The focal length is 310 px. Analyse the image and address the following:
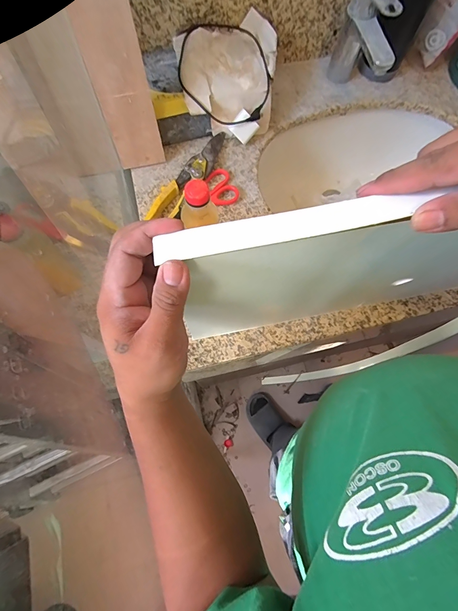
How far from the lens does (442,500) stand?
0.184m

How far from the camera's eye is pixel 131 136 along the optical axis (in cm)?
53.9

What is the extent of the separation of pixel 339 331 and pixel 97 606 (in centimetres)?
149.8

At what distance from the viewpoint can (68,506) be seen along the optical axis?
1.296m

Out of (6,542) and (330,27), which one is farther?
(6,542)

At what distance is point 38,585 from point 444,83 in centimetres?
195.7

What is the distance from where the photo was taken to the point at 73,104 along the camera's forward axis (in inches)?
22.58

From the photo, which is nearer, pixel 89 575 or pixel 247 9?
pixel 247 9

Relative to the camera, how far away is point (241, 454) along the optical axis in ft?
4.132

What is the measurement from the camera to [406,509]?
0.189 m

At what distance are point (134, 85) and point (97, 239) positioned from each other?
0.243 meters

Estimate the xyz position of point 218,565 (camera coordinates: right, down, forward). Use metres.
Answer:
(-0.009, 0.222, 0.268)

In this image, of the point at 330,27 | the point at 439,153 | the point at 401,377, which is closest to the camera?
the point at 439,153

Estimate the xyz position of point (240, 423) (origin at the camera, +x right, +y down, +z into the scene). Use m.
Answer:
(0.046, 0.484, 1.288)

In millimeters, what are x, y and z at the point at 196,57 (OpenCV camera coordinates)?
(-56, -429, 546)

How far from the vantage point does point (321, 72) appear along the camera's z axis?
2.193 feet

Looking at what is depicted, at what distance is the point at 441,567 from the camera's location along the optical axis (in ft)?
0.510

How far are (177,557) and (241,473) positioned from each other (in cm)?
107.4

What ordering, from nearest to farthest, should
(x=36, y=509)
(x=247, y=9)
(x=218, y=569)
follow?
(x=218, y=569) < (x=247, y=9) < (x=36, y=509)

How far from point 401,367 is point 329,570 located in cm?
21.0

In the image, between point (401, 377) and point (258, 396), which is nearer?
point (401, 377)

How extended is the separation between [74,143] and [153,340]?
22.87 inches

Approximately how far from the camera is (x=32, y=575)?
3.771 ft
